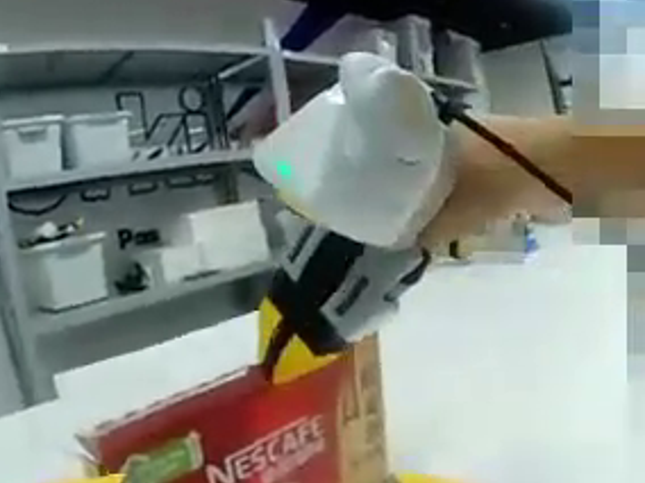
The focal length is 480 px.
Input: between the surface at (219, 100) and the surface at (23, 246) which is further from camera
Output: the surface at (219, 100)
Input: Work out how far the surface at (76, 264) is from the camera's viewpoint. No need to be exact.
Output: 1.7 metres
Input: What's the range from the camera to the surface at (12, 21)? No need to be exact.
Output: 1.9 metres
Input: From the viewpoint of this shot, is the surface at (509, 391) under 0.7 metres away? Write 1 for yes and 0 for no.
Output: 1
Input: Camera distance of the surface at (10, 23)? No need to be exact.
Output: 1.9 metres
Input: From where this photo was taken, how far away is the surface at (94, 105)? No need to be exact.
Output: 2.3 metres
